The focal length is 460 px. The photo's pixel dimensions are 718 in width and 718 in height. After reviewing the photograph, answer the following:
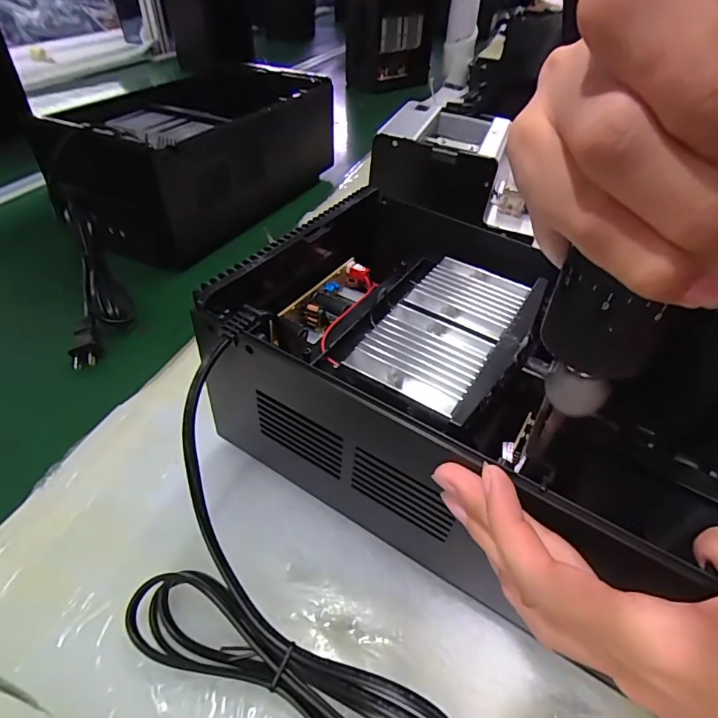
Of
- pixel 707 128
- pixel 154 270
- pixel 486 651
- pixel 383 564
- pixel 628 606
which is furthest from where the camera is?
pixel 154 270

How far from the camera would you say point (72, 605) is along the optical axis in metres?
0.255

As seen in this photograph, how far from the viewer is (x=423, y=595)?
0.906 ft

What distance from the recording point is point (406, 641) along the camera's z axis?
0.257 m

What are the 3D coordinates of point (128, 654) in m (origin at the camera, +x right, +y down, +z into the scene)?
(-0.122, 0.157, 0.242)

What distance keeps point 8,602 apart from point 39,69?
57.69 inches

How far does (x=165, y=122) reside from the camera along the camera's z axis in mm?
558

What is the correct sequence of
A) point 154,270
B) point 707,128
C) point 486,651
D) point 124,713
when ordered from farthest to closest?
point 154,270
point 486,651
point 124,713
point 707,128

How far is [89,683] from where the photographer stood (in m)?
0.232

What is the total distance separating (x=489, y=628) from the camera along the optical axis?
0.265 meters

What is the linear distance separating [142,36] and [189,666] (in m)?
1.774

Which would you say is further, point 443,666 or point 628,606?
point 443,666

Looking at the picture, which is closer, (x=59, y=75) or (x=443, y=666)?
(x=443, y=666)

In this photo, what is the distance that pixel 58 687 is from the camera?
23.1 cm

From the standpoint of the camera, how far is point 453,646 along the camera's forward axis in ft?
0.839

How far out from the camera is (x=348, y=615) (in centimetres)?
26.6

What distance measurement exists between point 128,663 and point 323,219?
0.280 meters

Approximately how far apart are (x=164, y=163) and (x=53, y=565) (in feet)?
1.195

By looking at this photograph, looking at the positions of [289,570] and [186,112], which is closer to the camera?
[289,570]

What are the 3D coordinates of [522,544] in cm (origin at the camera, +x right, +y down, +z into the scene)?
(5.8, 6.6, 16.2)

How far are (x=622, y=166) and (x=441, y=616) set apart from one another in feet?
0.848

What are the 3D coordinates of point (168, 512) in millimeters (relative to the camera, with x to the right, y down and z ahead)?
(-124, 100, 297)

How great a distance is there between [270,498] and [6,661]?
156 millimetres
